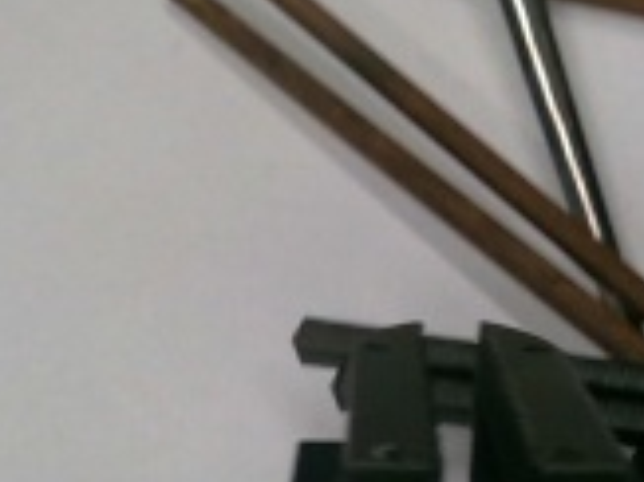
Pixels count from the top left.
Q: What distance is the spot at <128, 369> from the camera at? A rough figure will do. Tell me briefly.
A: About 0.17 m.
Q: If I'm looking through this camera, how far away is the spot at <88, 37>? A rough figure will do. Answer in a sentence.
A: I'd say 0.23 m.
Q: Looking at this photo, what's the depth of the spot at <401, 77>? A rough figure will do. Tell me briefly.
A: Looks like 0.18 m.
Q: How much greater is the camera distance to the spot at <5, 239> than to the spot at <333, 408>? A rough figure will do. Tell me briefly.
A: 0.04 m behind.
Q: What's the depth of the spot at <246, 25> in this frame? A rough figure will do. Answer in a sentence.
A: I'd say 0.21 m.
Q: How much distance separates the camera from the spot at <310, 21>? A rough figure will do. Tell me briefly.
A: 0.20 m, roughly.
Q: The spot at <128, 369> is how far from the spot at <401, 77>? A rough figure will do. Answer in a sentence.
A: It comes to 0.08 m.
